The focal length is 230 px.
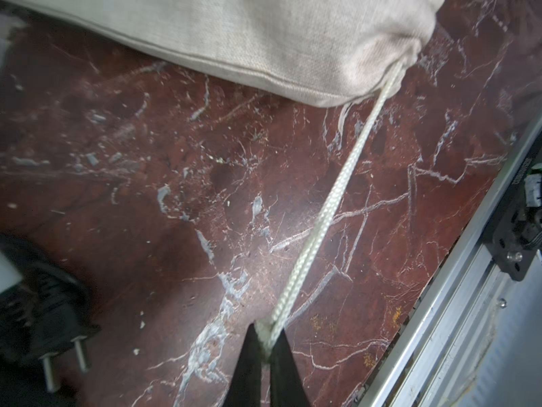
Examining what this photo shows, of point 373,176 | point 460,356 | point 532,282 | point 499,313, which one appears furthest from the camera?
point 532,282

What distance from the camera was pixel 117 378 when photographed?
0.135 meters

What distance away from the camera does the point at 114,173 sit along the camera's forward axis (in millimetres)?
137

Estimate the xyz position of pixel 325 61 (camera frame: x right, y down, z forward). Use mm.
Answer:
(29, -72, 124)

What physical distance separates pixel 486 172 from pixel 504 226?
0.189ft

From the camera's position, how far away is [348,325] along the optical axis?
19.4 centimetres

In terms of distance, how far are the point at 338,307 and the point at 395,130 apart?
16.0 cm

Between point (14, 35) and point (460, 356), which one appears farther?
point (460, 356)

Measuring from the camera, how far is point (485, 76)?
0.876ft

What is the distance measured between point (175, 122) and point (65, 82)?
6.2 cm

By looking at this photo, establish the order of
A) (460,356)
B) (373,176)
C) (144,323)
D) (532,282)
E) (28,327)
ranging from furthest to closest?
1. (532,282)
2. (460,356)
3. (373,176)
4. (144,323)
5. (28,327)

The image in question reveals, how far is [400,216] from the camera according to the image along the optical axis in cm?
21.8

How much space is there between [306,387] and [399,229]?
0.150 m

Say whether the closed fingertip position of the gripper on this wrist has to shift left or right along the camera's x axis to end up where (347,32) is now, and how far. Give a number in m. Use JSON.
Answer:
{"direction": "right", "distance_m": 0.040}

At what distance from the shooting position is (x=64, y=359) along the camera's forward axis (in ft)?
0.416

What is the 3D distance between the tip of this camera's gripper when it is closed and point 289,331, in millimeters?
92

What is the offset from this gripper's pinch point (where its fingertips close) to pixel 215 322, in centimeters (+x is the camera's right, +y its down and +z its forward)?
(-3.6, 2.7, 6.1)

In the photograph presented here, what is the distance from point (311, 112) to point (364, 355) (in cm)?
19.9

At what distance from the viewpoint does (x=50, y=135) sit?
0.126 meters

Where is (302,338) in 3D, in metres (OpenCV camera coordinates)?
(0.024, 0.099, 0.179)

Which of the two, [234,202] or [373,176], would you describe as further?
[373,176]

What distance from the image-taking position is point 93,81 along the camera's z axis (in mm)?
134

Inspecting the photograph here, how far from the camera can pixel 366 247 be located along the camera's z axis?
0.666 ft

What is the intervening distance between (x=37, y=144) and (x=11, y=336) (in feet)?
0.303

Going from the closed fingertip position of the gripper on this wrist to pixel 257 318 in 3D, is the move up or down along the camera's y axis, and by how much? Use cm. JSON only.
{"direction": "down", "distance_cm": 2.9}

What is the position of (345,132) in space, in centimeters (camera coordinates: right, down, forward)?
(6.4, -5.7, 19.8)

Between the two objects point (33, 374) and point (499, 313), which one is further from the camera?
point (499, 313)
